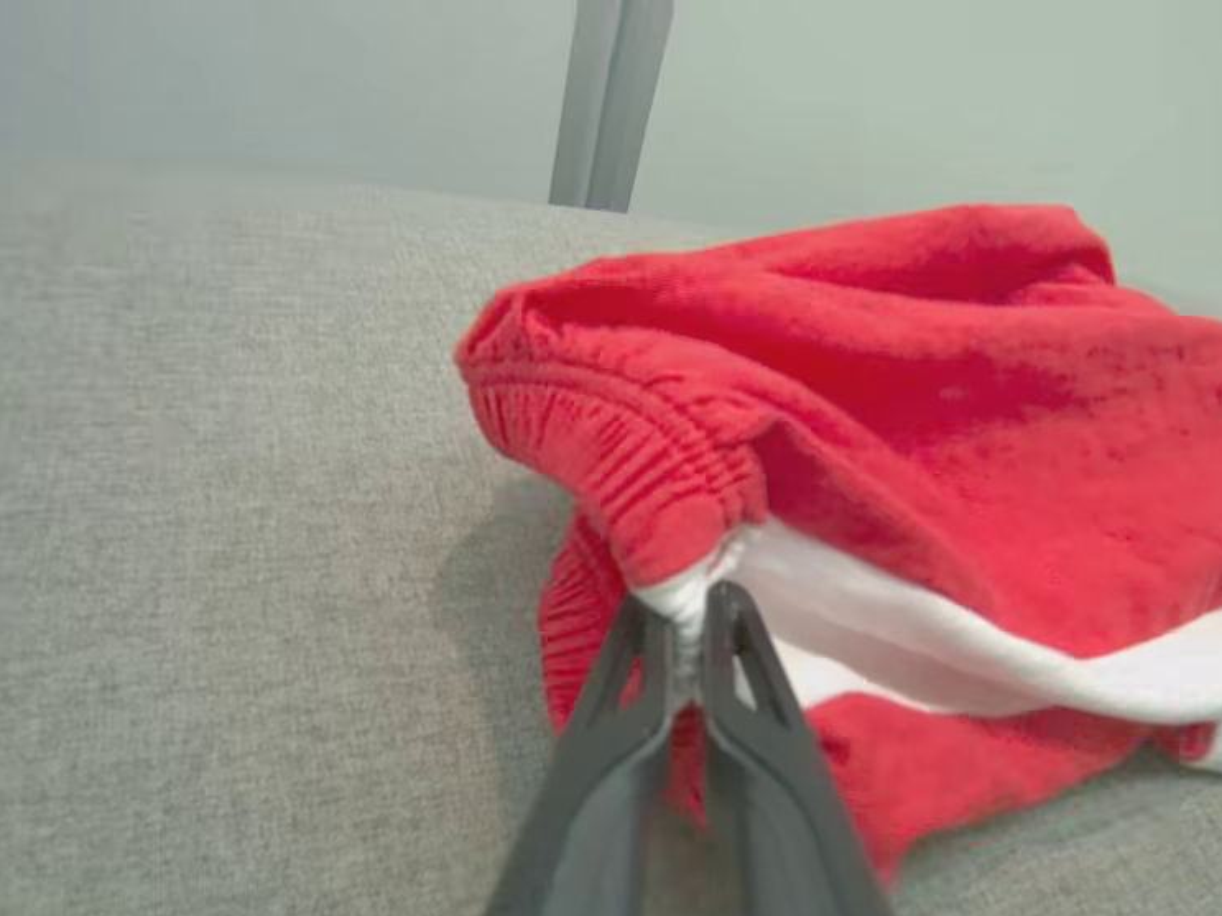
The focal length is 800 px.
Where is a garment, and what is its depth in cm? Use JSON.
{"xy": [1058, 528], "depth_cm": 16.1}
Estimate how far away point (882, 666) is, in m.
0.135
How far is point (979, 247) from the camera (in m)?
0.166
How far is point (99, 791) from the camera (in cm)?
12.6
